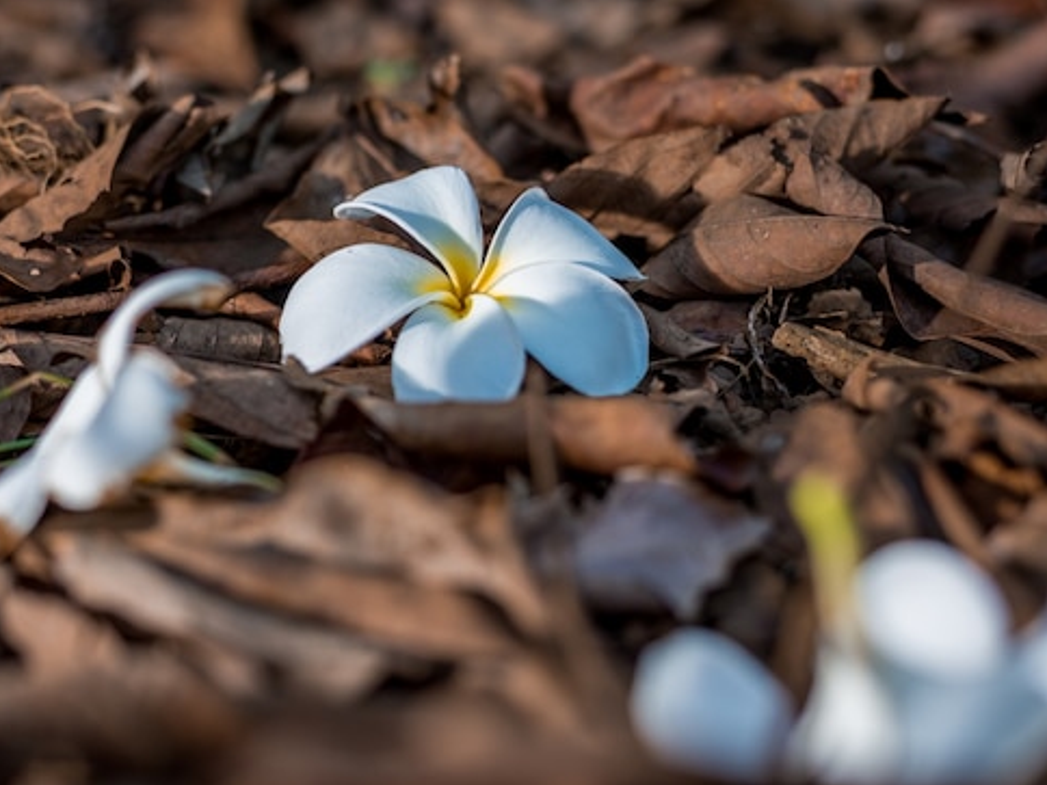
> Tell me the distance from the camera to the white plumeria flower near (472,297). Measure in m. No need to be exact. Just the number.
0.41
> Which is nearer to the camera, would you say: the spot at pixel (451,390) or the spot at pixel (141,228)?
spot at pixel (451,390)
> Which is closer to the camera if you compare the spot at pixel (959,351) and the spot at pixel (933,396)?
spot at pixel (933,396)
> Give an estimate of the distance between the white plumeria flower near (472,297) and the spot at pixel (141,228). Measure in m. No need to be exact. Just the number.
0.09
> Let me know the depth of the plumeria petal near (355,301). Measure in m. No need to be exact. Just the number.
0.40
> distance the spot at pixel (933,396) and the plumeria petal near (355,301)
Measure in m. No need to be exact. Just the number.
0.11
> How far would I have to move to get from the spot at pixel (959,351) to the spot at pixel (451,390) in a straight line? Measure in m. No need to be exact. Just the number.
0.12
